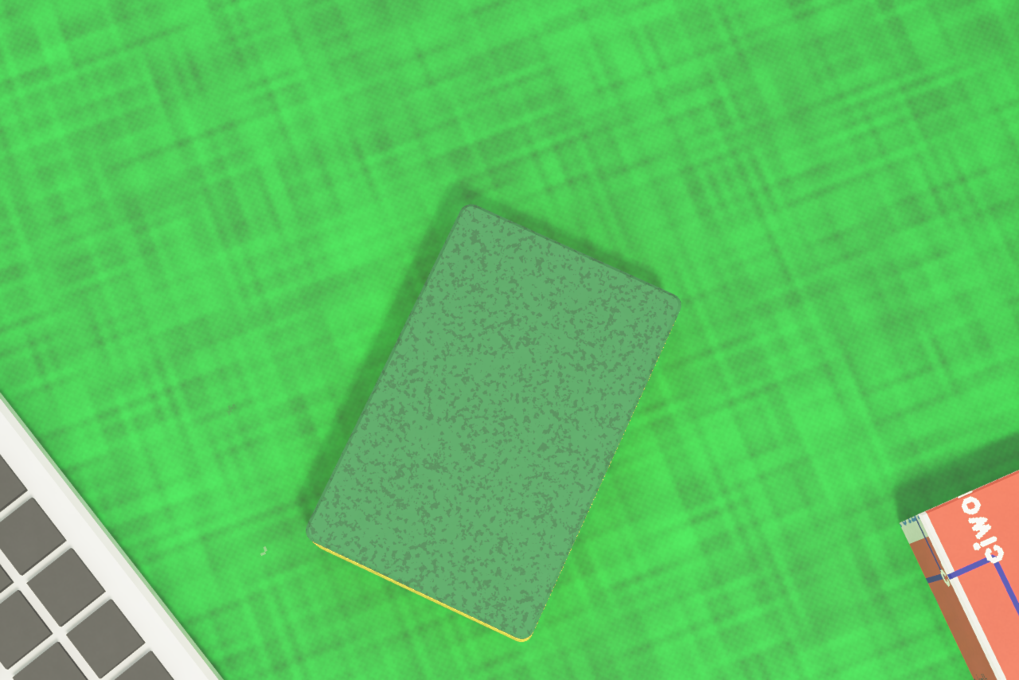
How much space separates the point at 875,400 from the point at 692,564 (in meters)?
0.076

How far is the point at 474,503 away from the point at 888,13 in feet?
0.683

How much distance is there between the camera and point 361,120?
1.824 feet

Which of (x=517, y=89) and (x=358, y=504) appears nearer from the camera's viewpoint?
(x=358, y=504)

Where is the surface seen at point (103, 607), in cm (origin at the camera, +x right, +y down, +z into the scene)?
(-11.7, 7.7, 50.8)

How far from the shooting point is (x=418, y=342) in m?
0.514

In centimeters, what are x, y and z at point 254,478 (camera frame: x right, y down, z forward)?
(-7.7, 4.2, 53.3)

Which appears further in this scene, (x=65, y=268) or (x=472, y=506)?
(x=65, y=268)

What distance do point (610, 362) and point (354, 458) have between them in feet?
0.258

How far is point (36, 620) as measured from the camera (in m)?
0.508

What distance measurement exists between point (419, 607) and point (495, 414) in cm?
6.4

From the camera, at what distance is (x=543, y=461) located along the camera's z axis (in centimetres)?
50.7

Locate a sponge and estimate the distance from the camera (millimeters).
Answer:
(493, 422), 509 millimeters

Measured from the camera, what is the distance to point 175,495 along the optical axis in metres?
0.532

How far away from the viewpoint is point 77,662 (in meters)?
0.508

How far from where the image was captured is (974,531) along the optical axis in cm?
50.4

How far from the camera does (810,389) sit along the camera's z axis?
0.539 m
